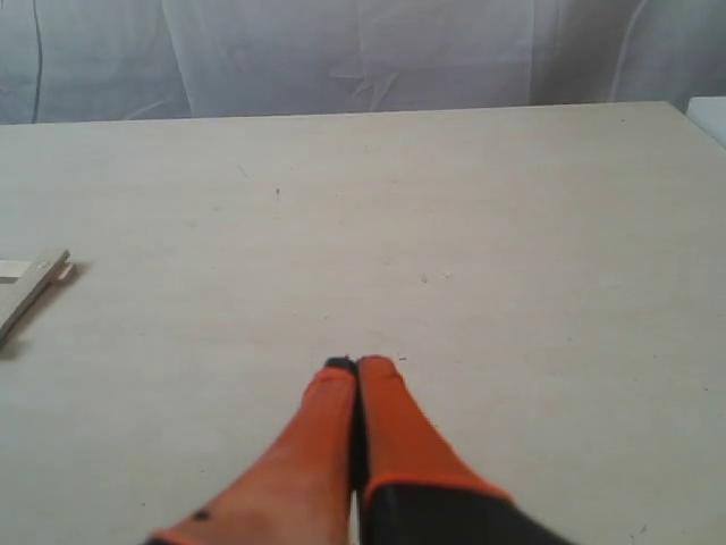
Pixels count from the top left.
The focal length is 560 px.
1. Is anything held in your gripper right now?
No, your gripper's fingers are closed with nothing visible between them.
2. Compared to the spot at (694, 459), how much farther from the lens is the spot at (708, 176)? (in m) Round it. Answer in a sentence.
My estimate is 0.22 meters.
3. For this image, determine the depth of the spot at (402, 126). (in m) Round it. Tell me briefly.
About 0.63 meters.
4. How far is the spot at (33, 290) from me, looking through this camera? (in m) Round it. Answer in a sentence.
The depth is 0.41 meters.
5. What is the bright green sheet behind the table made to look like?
The sheet isn't bright green; it's grey.
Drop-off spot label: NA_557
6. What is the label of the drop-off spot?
NA_557
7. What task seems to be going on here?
Unclear; no task is evident yet.
